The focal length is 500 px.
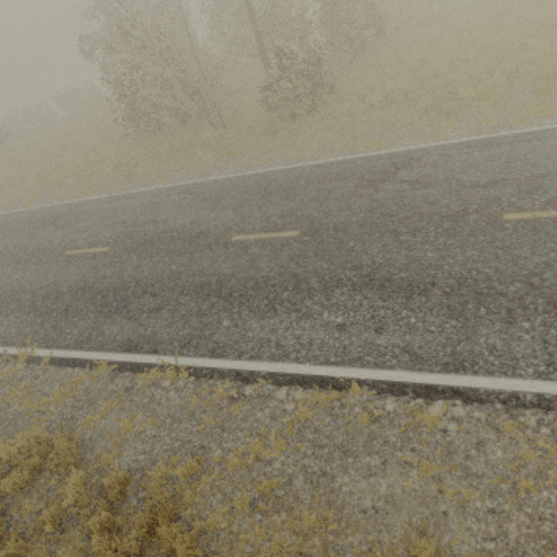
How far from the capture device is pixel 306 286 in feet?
32.9

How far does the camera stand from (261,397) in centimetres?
864

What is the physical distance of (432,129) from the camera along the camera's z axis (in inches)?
539

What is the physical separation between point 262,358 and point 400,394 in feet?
7.79

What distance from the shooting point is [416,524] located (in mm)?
6587

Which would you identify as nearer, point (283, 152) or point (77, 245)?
point (77, 245)

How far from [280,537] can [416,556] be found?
5.28 ft

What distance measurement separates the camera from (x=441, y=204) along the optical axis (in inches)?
418

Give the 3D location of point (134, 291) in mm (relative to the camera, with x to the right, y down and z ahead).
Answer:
(-3468, 248, 11875)

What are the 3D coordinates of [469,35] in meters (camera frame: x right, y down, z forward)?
(7.08, -9.09, 18.22)

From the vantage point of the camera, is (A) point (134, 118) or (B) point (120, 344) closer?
(B) point (120, 344)

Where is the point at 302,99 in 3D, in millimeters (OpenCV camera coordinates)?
(831, -6480, 17439)

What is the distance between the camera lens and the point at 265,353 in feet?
29.9

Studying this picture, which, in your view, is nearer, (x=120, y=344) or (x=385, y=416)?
(x=385, y=416)

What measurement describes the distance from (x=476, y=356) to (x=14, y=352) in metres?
9.81

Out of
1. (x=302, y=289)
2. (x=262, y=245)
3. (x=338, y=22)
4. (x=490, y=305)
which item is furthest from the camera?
(x=338, y=22)

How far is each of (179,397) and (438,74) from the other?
13932 mm

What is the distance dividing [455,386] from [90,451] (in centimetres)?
599

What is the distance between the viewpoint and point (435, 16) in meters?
21.7

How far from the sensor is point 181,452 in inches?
328

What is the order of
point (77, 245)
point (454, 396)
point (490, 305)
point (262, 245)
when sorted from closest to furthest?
point (454, 396) < point (490, 305) < point (262, 245) < point (77, 245)

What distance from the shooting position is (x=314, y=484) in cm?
731

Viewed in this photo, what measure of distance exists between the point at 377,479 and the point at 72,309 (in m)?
8.23
